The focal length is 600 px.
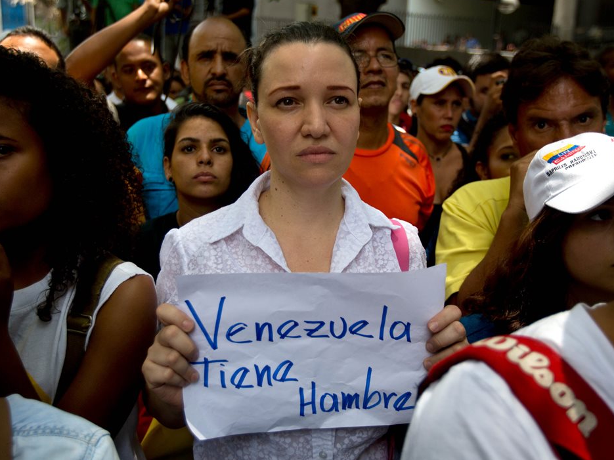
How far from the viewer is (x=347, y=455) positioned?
1.54 m

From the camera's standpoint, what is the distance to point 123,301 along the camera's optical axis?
63.4 inches

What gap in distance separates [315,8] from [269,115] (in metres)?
14.8

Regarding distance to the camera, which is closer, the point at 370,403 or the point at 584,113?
the point at 370,403

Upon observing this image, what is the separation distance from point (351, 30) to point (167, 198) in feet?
4.35

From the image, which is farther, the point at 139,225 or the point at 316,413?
the point at 139,225

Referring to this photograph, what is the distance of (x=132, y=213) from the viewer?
203cm

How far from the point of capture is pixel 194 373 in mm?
1455

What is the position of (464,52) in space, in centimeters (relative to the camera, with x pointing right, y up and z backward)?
(569, 643, -2184)

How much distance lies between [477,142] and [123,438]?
2.73m

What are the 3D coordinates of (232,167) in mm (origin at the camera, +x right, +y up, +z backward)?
(-374, 312, -2983)

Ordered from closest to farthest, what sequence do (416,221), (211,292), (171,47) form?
(211,292) < (416,221) < (171,47)

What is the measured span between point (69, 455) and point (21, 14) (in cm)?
7722

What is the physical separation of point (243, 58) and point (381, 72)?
1.27 metres

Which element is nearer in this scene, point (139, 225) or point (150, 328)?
point (150, 328)

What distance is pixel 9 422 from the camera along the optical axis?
112 centimetres

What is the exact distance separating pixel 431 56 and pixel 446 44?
15.6ft

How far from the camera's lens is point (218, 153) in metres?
2.97

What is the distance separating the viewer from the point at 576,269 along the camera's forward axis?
1670 mm

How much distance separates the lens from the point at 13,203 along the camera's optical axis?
1.58 meters

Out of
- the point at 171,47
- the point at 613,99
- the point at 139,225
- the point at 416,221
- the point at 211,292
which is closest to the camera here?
the point at 211,292

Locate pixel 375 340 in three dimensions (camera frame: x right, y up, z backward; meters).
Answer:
(0.17, -0.28, -1.51)

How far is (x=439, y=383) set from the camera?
37.6 inches
